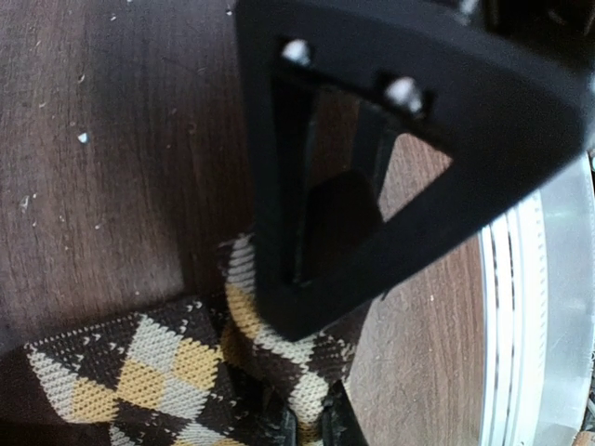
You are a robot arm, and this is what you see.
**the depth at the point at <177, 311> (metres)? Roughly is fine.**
0.08 m

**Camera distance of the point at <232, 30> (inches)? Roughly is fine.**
4 in

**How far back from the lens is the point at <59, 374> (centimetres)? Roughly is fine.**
6 cm

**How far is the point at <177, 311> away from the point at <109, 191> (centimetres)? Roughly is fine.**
4 cm

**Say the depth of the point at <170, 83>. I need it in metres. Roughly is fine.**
0.09 m

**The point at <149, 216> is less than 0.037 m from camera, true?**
no

